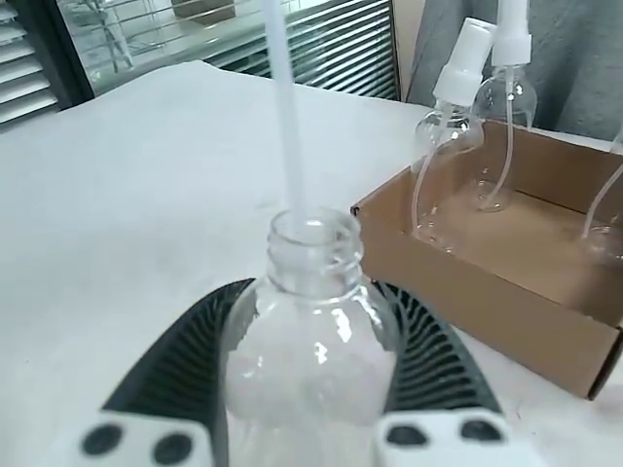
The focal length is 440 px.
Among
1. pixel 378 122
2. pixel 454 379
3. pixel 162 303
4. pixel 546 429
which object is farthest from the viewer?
pixel 378 122

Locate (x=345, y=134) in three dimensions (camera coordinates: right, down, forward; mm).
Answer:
(31, -119, 528)

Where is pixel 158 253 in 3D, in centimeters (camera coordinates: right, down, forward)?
(-13.3, 1.6, 36.3)

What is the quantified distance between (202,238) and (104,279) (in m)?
0.082

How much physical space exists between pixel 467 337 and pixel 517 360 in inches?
1.23

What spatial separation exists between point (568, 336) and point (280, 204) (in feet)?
0.875

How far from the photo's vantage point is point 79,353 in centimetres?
28.4

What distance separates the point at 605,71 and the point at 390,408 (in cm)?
50.2

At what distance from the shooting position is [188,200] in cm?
42.5

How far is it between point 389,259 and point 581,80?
0.342 metres

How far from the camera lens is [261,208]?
0.410m

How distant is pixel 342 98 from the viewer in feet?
2.004

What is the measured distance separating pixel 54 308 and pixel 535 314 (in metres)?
0.319

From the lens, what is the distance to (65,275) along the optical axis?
0.348 meters

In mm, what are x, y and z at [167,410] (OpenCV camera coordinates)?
(-28, 33, 83)

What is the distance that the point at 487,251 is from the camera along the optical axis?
0.344m

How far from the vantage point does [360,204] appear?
0.295 metres

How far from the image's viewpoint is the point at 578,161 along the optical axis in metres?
0.348

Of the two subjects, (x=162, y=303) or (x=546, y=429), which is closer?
(x=546, y=429)

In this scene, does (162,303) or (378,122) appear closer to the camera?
(162,303)

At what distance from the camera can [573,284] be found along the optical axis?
30.9 cm

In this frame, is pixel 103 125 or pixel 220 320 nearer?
pixel 220 320

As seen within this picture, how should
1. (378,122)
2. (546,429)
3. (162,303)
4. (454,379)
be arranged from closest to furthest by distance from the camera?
(454,379), (546,429), (162,303), (378,122)
